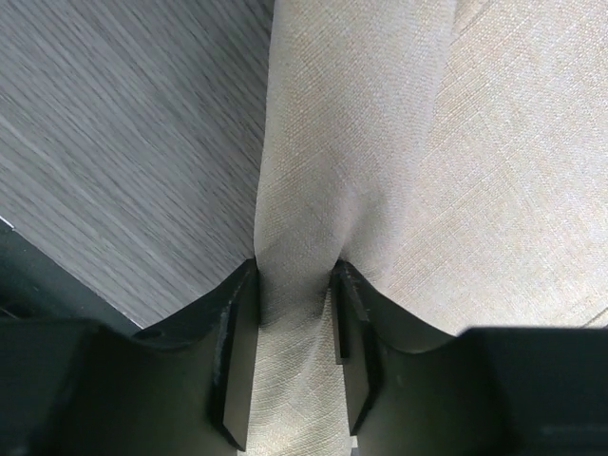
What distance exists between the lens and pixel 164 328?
0.260 ft

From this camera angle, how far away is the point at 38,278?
159 mm

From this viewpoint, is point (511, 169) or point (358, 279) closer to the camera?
point (358, 279)

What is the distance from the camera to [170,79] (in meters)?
0.123

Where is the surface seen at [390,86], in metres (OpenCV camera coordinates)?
(0.029, -0.047, 0.124)

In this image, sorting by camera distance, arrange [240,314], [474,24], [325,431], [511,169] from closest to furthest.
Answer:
[240,314] → [474,24] → [511,169] → [325,431]

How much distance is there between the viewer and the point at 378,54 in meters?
0.119

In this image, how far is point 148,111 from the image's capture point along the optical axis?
0.412ft

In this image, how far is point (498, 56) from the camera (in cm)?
13.4

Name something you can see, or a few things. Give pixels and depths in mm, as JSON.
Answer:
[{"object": "napkin", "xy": [494, 142], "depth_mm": 147}]

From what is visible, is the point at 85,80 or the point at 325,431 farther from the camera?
the point at 325,431

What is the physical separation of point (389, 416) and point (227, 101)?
107 millimetres

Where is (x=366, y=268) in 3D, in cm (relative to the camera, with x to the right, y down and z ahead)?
(2.5, 1.7, 15.4)

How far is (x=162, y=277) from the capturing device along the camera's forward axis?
0.150m

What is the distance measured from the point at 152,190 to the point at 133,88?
0.115 ft

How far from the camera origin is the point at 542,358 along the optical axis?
0.106 ft

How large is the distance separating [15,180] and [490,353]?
153 mm

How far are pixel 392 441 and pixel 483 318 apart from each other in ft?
0.435
